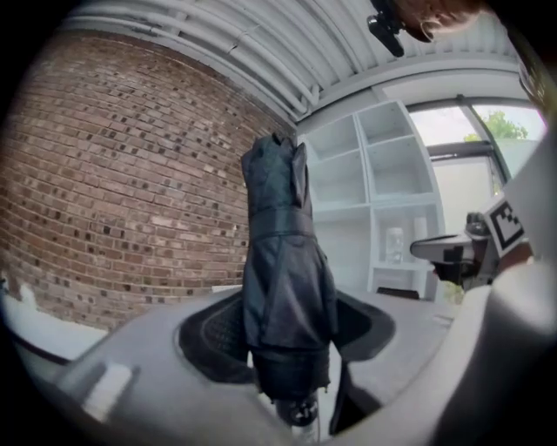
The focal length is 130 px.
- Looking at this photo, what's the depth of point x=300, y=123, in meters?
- Approximately 1.426 m.
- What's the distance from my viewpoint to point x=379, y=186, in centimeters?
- Somewhere near 67.1 cm.
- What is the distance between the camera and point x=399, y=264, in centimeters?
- Depth: 37.9 cm.
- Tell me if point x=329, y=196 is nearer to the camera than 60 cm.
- no
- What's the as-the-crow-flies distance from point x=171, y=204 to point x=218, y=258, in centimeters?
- Around 43.6 cm.
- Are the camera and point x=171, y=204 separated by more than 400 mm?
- yes
